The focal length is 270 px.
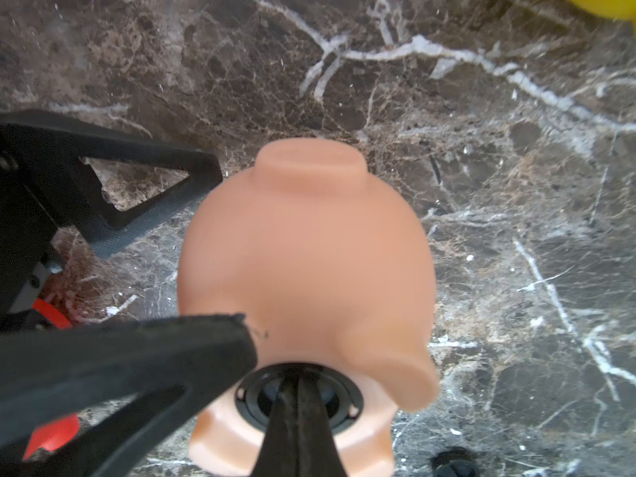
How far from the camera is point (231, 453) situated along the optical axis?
0.09 m

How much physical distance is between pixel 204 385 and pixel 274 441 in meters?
0.02

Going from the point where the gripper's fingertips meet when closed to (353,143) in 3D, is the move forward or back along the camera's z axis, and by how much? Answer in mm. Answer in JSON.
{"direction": "forward", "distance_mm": 60}

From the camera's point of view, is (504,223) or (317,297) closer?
(317,297)

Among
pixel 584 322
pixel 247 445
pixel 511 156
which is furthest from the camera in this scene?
pixel 584 322

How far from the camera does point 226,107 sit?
14.8 centimetres

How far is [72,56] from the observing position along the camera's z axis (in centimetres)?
13.7

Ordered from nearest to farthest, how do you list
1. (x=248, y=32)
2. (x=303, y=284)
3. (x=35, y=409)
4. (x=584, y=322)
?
(x=35, y=409) < (x=303, y=284) < (x=248, y=32) < (x=584, y=322)

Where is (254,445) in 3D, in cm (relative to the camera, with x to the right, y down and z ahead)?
(-2.3, 6.9, 9.5)

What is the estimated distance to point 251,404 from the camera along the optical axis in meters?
0.09

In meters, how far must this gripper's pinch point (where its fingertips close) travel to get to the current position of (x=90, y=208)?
0.12

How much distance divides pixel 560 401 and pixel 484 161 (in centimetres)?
18.7

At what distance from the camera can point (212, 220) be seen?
82mm

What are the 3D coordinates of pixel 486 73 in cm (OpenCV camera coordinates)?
(8.8, -8.1, 14.7)

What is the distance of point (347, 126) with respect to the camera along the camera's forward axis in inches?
6.01

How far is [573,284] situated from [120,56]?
0.994ft

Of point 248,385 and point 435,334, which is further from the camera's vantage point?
point 435,334

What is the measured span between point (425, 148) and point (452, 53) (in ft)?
0.15

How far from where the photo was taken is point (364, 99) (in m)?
0.15

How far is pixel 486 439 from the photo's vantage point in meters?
0.23

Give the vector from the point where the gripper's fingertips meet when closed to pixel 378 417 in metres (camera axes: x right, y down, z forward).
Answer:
(0.028, 0.008, 0.000)

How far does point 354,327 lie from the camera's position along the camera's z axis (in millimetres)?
72

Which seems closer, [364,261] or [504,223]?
[364,261]

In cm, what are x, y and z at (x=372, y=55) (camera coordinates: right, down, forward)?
(2.8, -9.0, 14.3)

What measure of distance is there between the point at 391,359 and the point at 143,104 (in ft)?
0.57

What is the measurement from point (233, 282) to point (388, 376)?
47 mm

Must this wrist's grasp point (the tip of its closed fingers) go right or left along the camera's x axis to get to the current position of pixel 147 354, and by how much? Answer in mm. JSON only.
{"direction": "left", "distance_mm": 25}
